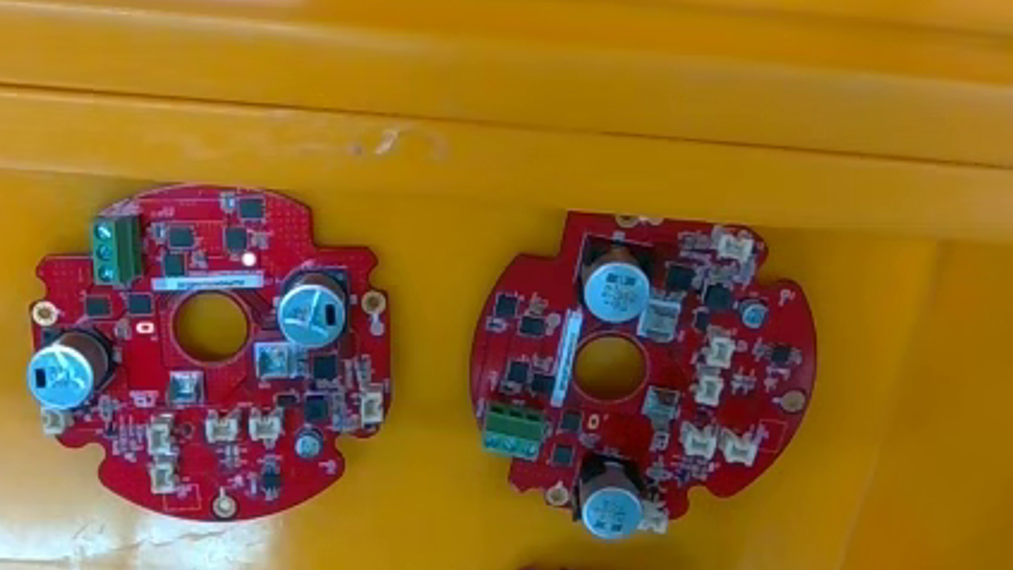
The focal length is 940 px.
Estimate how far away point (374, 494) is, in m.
0.274
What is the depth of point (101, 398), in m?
0.246
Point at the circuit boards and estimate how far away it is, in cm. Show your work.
Pixel: (211, 348)
Edge pixels: (34, 354), (386, 354)
Apparent span = 386 - 34 = 352 px
Physical span ≈ 8.7 cm
Distance = focal length * physical span / apparent span = 940 * 8.7 / 352 = 23.2 cm
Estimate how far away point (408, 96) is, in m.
0.166
